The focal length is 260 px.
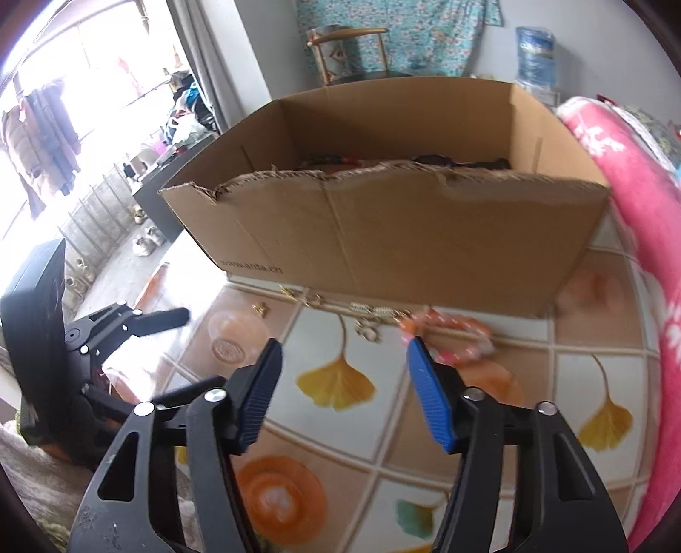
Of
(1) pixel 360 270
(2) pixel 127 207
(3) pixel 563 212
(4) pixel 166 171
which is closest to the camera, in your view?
(3) pixel 563 212

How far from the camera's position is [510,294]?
14.2 centimetres

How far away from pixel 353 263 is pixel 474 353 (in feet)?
0.32

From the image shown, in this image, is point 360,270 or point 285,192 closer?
point 285,192

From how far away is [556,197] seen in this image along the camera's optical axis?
81 mm

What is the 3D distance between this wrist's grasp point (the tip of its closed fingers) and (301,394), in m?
0.06

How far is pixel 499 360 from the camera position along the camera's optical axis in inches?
5.47

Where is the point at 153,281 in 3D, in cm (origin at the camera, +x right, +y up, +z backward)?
(-25.7, -0.2, -28.2)

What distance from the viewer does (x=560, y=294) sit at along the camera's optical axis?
14.8 cm

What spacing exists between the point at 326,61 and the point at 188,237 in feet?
5.12

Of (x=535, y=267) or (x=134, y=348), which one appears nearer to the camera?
(x=535, y=267)

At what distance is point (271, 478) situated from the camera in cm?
12.6

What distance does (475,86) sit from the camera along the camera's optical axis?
0.620 ft

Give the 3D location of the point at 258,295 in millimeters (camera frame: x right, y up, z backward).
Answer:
(-76, -14, -221)

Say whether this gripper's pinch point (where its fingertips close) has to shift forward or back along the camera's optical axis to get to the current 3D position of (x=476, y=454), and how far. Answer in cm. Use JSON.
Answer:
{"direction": "back", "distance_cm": 8.0}

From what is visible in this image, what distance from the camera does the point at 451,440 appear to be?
6.2 cm

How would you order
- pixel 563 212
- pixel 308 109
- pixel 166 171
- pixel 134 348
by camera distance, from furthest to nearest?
pixel 166 171, pixel 308 109, pixel 134 348, pixel 563 212

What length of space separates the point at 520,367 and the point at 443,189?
0.391ft

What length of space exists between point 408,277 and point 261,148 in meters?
0.22

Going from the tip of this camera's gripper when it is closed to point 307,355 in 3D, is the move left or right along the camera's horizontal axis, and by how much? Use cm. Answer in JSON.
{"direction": "left", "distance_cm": 2.7}

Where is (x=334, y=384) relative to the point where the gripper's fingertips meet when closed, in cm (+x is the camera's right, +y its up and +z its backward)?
(-0.8, -3.0, -3.0)

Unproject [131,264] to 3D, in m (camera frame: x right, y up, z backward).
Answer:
(-1.492, 0.107, -1.372)

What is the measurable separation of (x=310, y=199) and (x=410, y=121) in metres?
0.19

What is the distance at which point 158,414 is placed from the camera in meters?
0.06

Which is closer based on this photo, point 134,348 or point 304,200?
point 304,200

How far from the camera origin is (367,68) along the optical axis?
1332mm

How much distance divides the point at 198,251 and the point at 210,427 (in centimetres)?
28.7
